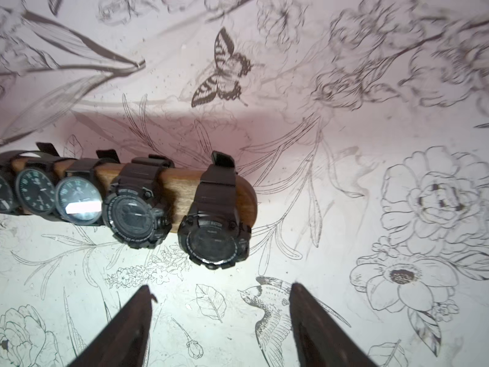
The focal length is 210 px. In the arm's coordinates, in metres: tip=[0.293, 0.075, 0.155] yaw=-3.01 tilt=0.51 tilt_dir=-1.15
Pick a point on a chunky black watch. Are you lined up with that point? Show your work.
Chunky black watch: pixel (79, 191)
Spot straight below the gripper: (233, 256)
Offset right in the picture ~ -0.126 m
Offset up in the picture ~ 0.043 m
Picture right, in the arm's axes = (cos(yaw), sin(yaw)) = (cos(-3.01), sin(-3.01)) = (-0.991, -0.131)
Picture up, in the arm's axes = (-sin(yaw), cos(yaw)) = (0.131, -0.991)
Move = offset right * picture right + offset up * picture up = -0.126 * (-0.991, -0.131) + 0.043 * (0.131, -0.991) = (0.130, -0.026) m
Target = tip + move = (0.293, 0.075) + (0.130, -0.026) = (0.423, 0.049) m
Distance to move = sqrt(0.130**2 + (-0.026)**2) = 0.133 m
Lined up (within 0.02 m)? 0.133 >= 0.02, so no
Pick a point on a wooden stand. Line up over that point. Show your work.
Wooden stand: pixel (179, 181)
Spot straight below the gripper: (233, 256)
Offset right in the picture ~ -0.044 m
Offset up in the picture ~ 0.051 m
Picture right, in the arm's axes = (cos(yaw), sin(yaw)) = (cos(-3.01), sin(-3.01)) = (-0.991, -0.131)
Picture up, in the arm's axes = (-sin(yaw), cos(yaw)) = (0.131, -0.991)
Move = offset right * picture right + offset up * picture up = -0.044 * (-0.991, -0.131) + 0.051 * (0.131, -0.991) = (0.050, -0.045) m
Target = tip + move = (0.293, 0.075) + (0.050, -0.045) = (0.343, 0.030) m
Distance to move = sqrt(0.050**2 + (-0.045)**2) = 0.067 m
Lined up before the move (within 0.02 m)? 0.067 >= 0.02, so no
